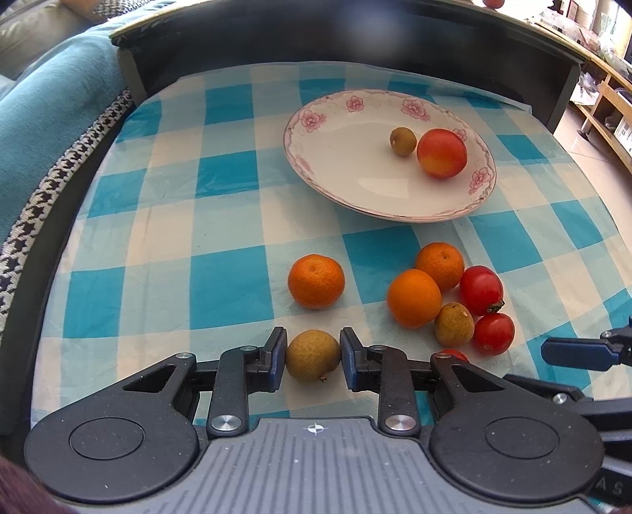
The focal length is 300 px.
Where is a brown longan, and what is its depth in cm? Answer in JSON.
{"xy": [313, 355], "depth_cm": 13.8}
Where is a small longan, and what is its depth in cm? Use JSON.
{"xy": [403, 141], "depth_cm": 24.0}
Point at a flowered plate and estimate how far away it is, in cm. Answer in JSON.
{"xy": [336, 166], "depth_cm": 24.4}
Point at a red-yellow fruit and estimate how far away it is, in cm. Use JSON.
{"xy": [441, 153], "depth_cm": 21.4}
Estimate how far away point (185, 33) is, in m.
0.228
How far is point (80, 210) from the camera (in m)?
0.219
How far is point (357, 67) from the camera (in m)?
0.291
